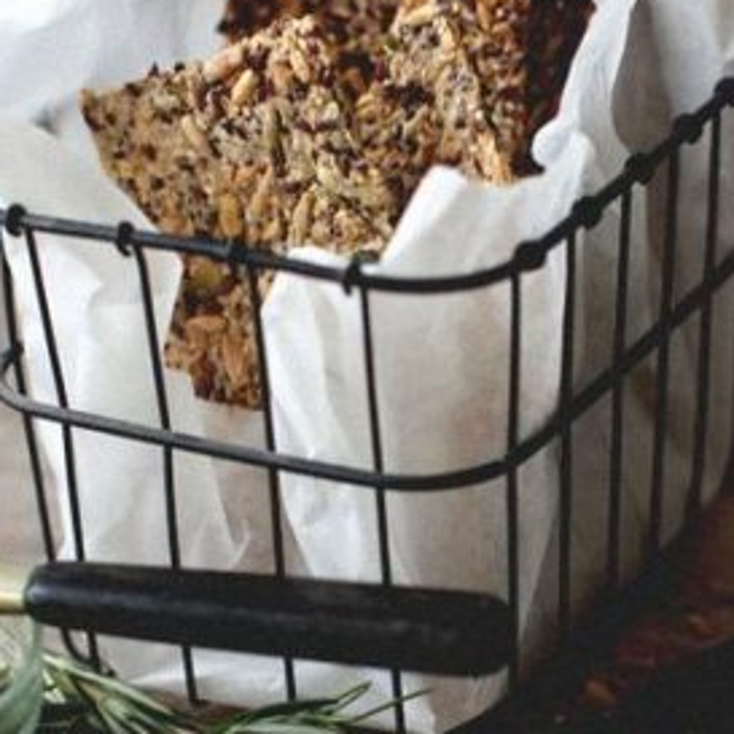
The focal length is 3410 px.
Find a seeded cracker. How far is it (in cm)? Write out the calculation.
Position in the image: (240, 181)
Edge pixels: (221, 399), (254, 36)
Size in the image = √((254 − 221)² + (399 − 36)²) = 364 px
Real size ≈ 7.5 cm
Depth = focal length × real size / size in the image = 3410 × 7.5 / 364 = 70.3 cm
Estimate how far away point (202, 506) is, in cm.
70.7
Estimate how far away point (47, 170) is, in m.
0.681
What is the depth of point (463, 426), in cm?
67.3
